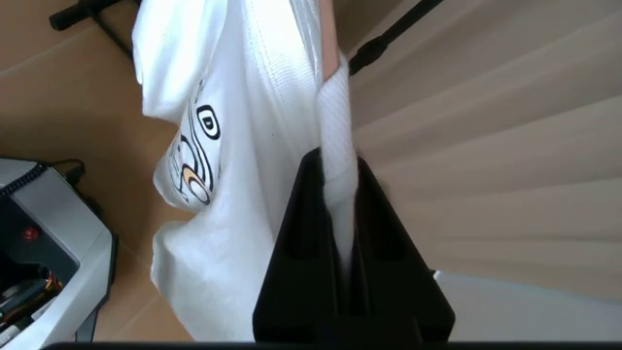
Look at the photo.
> Give the depth of the spot at column 514, row 280 relative to the camera.
about 109.7 cm
> Guess how far the spot at column 481, row 309 is from the lens.
about 113.9 cm
> camera to the spot at column 125, row 83 distance pls
about 105.0 cm
